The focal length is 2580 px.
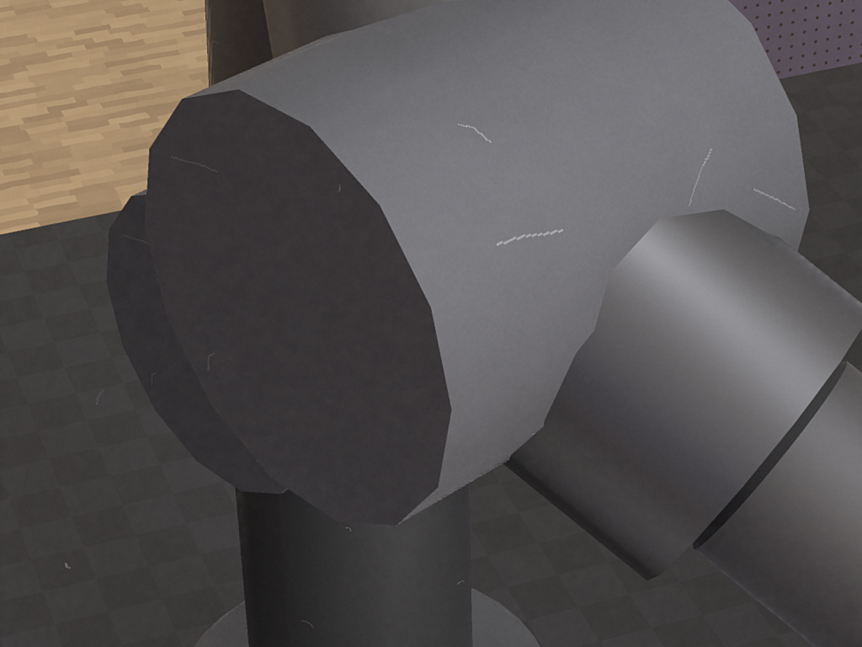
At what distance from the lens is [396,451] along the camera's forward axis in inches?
18.41

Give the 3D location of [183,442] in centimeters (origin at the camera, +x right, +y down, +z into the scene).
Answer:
(-6.9, 3.3, 71.4)

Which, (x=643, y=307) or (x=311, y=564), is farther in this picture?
(x=311, y=564)

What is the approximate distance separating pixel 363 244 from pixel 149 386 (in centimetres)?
27.7

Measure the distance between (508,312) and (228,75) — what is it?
0.707ft

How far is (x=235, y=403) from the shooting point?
505 millimetres

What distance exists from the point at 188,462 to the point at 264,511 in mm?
221

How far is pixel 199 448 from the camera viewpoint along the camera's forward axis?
70.8 cm

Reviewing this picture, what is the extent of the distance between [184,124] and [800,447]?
128 mm

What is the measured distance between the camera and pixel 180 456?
0.94m

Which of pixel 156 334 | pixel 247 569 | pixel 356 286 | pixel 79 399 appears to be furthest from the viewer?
pixel 79 399

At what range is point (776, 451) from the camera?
47.7cm

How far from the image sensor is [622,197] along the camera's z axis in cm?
46.7

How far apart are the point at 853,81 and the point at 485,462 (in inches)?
28.84

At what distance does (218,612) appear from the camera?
87.1 centimetres

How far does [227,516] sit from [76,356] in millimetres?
122

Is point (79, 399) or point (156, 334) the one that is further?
point (79, 399)

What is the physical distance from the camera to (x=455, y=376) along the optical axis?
448mm

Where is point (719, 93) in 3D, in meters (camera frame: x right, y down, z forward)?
(0.054, -0.043, 0.485)

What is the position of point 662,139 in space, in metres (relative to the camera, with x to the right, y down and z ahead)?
(0.043, -0.034, 0.475)

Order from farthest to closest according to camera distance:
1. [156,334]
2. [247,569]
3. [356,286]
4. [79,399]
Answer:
[79,399], [247,569], [156,334], [356,286]

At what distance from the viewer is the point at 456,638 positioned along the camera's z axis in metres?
0.76
